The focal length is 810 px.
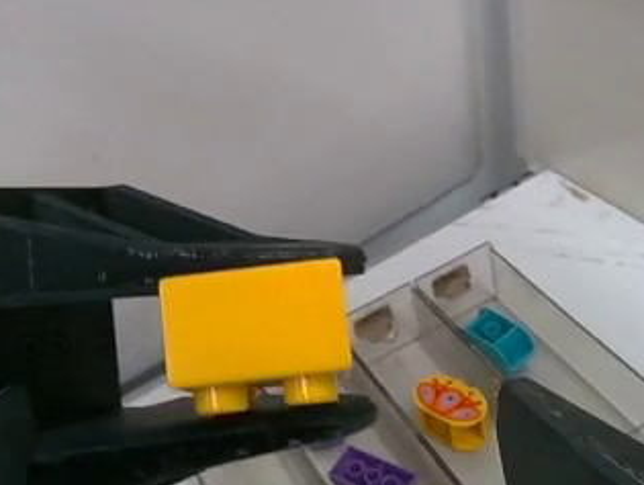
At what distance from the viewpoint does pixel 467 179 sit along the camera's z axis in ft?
3.304

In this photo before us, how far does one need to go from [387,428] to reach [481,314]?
125 mm

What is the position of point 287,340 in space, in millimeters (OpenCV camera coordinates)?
(-6, 18, 147)

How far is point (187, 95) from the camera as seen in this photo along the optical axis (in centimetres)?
74.7

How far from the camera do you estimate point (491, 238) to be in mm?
823

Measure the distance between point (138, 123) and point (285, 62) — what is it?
0.511 feet

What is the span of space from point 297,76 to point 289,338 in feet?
2.230

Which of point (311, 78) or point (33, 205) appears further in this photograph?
point (311, 78)

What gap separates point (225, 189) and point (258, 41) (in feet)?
0.493

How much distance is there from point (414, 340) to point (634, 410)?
0.200 meters

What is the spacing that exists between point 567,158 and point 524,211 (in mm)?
73

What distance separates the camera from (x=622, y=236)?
781 mm

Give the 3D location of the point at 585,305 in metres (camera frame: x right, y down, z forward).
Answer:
(0.233, 0.057, 0.722)

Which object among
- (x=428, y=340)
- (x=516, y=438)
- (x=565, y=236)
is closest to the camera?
(x=516, y=438)

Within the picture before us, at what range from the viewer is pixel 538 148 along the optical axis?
896 millimetres

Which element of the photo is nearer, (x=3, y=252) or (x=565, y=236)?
(x=3, y=252)

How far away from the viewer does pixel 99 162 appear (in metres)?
0.730

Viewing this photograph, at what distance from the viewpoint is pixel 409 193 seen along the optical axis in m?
0.965

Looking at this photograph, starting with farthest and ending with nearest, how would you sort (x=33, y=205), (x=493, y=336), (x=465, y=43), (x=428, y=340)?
(x=465, y=43) > (x=428, y=340) > (x=493, y=336) > (x=33, y=205)

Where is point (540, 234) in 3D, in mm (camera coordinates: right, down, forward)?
(216, -7, 811)

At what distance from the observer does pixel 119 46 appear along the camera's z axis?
692mm

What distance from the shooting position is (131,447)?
153mm

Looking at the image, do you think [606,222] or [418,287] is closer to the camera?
[418,287]
